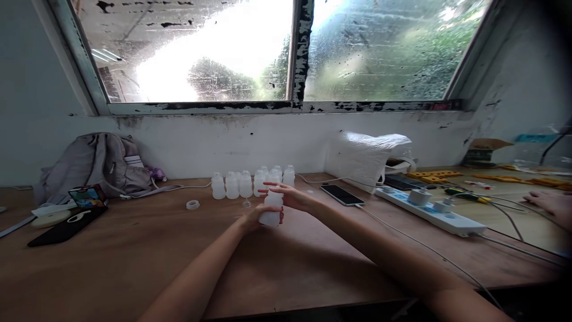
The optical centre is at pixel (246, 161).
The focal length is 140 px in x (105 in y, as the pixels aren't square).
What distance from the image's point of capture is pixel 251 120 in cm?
66.2

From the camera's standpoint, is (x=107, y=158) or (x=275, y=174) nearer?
(x=275, y=174)

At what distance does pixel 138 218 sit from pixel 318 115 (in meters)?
0.888

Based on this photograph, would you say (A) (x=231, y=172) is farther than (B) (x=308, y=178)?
No

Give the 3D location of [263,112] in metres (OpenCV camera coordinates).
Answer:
(0.082, -0.318, 0.692)

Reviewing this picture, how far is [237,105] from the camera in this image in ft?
2.222

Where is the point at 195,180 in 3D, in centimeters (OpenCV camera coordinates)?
(-27.4, 13.0, 74.9)

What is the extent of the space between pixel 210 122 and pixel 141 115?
0.319m

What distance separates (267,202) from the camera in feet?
1.198

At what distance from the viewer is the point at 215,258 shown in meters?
0.268

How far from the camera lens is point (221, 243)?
0.936 ft

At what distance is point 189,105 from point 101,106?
39.1 cm

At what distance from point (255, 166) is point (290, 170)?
0.230m

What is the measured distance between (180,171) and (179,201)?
294 millimetres

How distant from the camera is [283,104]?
0.690 meters

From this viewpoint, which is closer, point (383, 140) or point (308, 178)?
point (383, 140)

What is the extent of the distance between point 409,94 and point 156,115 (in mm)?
1307

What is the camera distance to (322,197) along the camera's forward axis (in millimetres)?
528

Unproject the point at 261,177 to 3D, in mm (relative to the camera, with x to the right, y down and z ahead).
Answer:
(54, 80, 530)

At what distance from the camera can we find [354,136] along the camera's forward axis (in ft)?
2.111

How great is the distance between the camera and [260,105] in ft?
2.248
